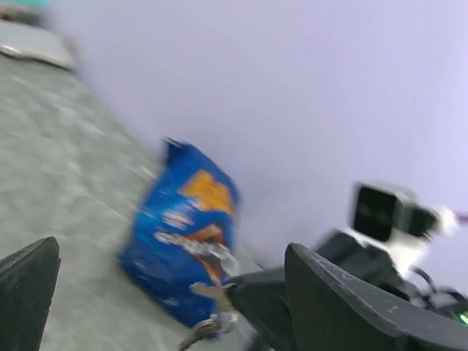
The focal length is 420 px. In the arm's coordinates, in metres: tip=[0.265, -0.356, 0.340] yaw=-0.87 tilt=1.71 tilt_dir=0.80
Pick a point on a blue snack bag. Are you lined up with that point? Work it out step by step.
Blue snack bag: pixel (180, 244)
Spot straight below the gripper: below the image
Gap right in the image ≈ 0.173 m
Gap up in the image ≈ 0.306 m
Image right, in the arm's axes = (cos(yaw), sin(yaw)) = (cos(-0.87), sin(-0.87)) = (0.645, -0.764)
Image up, in the arm's axes = (-sin(yaw), cos(yaw)) = (0.764, 0.645)
Move = gap right × image right + gap up × image up = 0.173 × (0.645, -0.764) + 0.306 × (0.764, 0.645) = (0.345, 0.065) m
New position = tip + move = (0.265, -0.356) + (0.345, 0.065) = (0.610, -0.291) m
Length of the move = √(0.345² + 0.065²) = 0.351 m
Lined up (within 0.02 m)? 0.351 ≥ 0.02, so no
